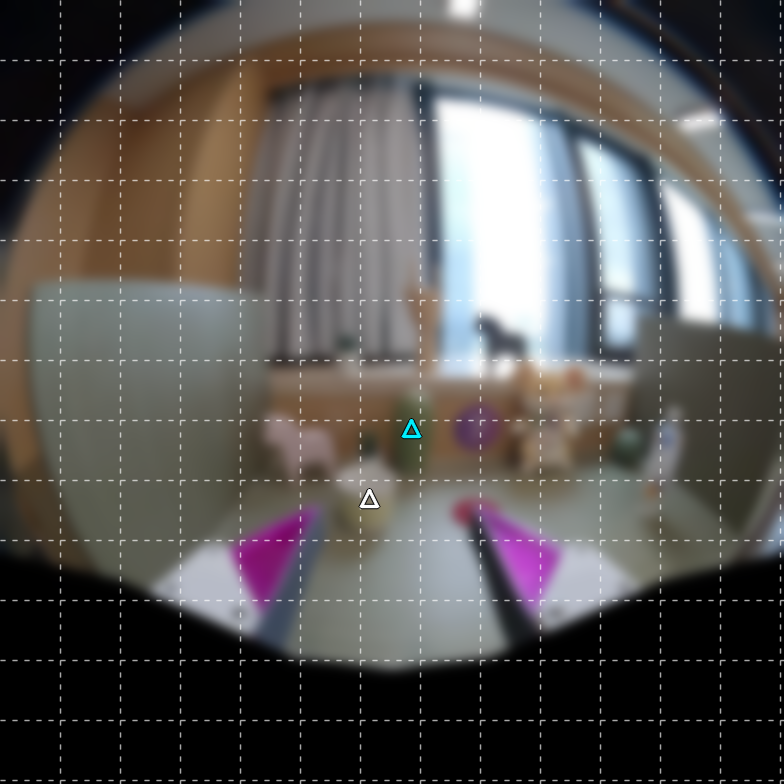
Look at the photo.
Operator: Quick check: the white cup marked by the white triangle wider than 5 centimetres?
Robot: yes
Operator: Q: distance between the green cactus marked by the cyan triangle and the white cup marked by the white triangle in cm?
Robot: 21.8 centimetres
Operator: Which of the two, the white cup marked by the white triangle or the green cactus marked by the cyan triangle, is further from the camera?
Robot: the green cactus
